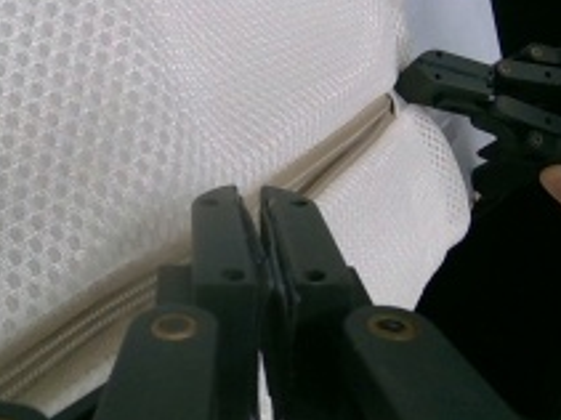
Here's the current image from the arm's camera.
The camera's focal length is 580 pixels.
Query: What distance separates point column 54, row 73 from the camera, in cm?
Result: 11.7 cm or so.
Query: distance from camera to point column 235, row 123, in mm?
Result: About 174 mm.
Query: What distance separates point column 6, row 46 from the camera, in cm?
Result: About 10.8 cm from the camera.
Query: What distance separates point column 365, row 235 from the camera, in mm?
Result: That's 233 mm.
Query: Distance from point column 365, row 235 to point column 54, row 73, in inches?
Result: Estimated: 5.7 in.
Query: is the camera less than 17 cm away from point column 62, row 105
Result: Yes.
